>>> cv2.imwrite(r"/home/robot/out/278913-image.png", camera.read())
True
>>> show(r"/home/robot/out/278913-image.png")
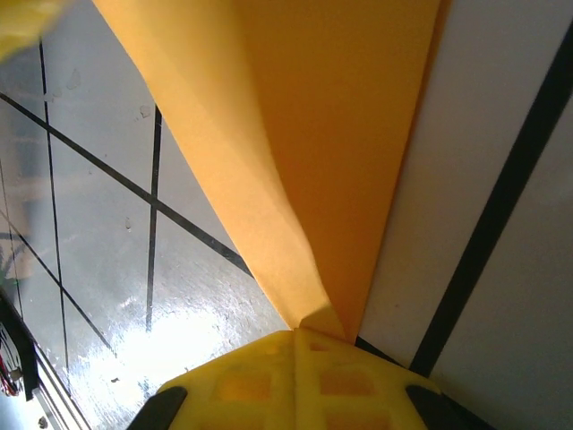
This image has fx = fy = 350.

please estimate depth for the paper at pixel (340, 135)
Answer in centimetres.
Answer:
Depth: 7.0cm.
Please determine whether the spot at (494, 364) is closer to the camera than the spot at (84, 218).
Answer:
yes
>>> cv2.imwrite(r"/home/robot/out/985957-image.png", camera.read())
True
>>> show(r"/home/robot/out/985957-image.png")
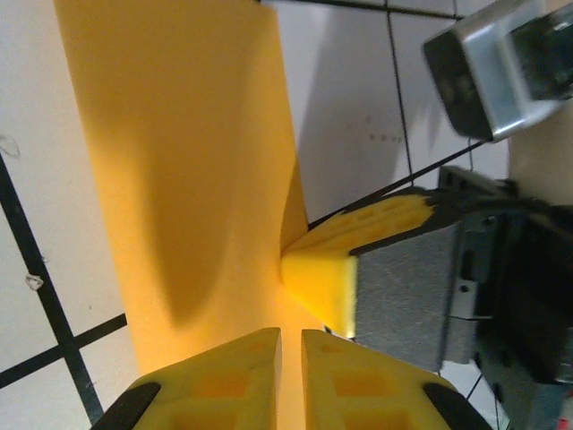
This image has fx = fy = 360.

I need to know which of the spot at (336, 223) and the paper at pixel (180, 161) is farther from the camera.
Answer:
The spot at (336, 223).
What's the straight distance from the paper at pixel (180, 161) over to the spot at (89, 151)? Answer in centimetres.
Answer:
Somewhere around 2.8cm.
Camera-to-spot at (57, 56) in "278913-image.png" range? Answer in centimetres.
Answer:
Roughly 15.5cm.
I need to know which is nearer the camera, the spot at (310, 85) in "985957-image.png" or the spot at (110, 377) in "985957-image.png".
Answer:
The spot at (110, 377) in "985957-image.png" is closer to the camera.
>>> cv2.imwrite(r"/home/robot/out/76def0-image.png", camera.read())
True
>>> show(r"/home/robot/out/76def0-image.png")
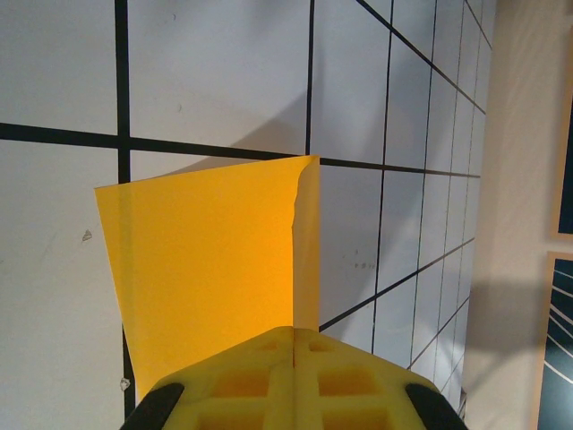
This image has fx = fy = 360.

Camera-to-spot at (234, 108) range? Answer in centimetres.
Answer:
It's 14.4cm away.
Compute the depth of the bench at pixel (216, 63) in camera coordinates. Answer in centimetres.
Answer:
13.5cm or so.
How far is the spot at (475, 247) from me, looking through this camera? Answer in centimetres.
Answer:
The camera is 61.9cm from the spot at (475, 247).
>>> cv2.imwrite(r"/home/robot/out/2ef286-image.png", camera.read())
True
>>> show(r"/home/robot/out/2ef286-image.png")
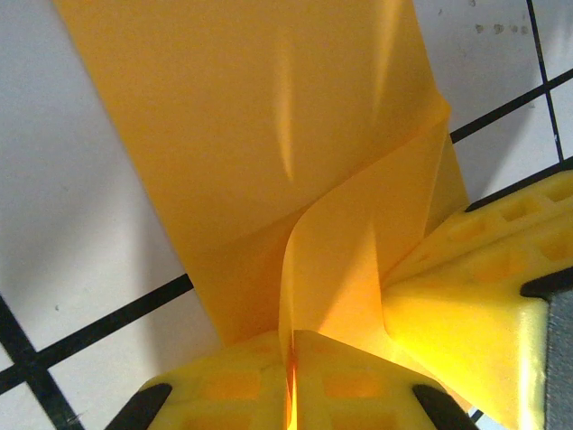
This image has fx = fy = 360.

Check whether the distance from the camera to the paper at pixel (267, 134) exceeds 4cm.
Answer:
yes
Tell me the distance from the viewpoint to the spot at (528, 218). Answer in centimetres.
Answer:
Its depth is about 8.6cm.
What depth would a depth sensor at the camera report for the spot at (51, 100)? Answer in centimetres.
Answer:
About 6.8cm from the camera.
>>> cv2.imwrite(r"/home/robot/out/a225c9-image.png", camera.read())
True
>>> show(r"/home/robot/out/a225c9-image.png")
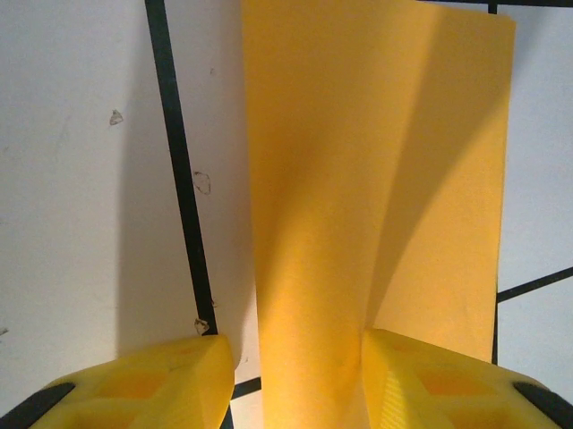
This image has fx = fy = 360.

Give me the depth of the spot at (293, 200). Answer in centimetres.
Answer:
About 9.1cm.
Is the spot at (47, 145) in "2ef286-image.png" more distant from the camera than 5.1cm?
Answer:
yes
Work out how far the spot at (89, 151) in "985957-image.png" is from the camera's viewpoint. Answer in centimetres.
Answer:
Looks like 10.1cm.
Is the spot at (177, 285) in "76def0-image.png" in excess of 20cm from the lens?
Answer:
no
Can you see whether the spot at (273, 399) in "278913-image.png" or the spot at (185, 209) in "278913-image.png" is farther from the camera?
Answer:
I think the spot at (185, 209) in "278913-image.png".
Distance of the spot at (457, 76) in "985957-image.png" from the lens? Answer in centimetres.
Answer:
Roughly 12.2cm.
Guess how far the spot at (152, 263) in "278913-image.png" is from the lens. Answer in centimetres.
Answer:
Its depth is about 13.7cm.
